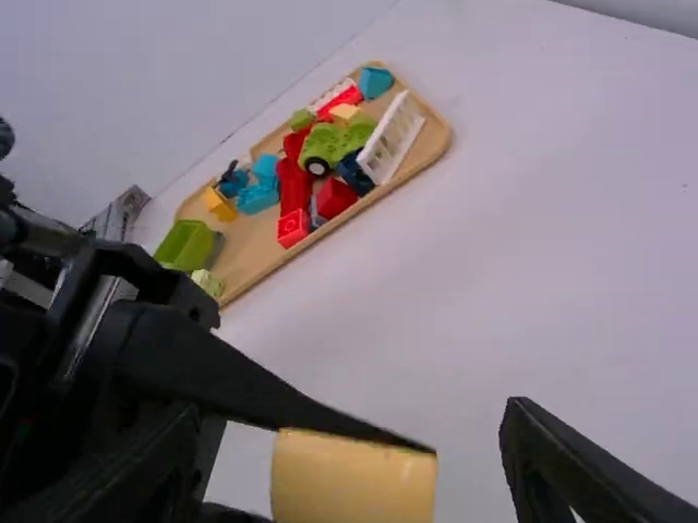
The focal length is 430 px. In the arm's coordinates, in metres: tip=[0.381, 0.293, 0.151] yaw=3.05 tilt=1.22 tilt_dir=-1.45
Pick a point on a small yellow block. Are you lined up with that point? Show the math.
Small yellow block: pixel (354, 479)
Where the gripper would land if lowered vertically: (377, 438)
Error right in the image ~ 0.002 m
Error up in the image ~ -0.013 m
Image right, in the arm's axes = (cos(yaw), sin(yaw)) = (cos(3.05), sin(3.05)) = (-0.996, 0.091)
Image up, in the arm's axes = (-sin(yaw), cos(yaw)) = (-0.091, -0.996)
Move = error right * image right + error up * image up = 0.002 * (-0.996, 0.091) + (-0.013) * (-0.091, -0.996) = (-0.001, 0.013) m
New position = tip + move = (0.381, 0.293) + (-0.001, 0.013) = (0.380, 0.306) m
Distance to move = sqrt((-0.001)**2 + 0.013**2) = 0.013 m
Lined up (within 0.02 m)? 0.013 < 0.02, so yes
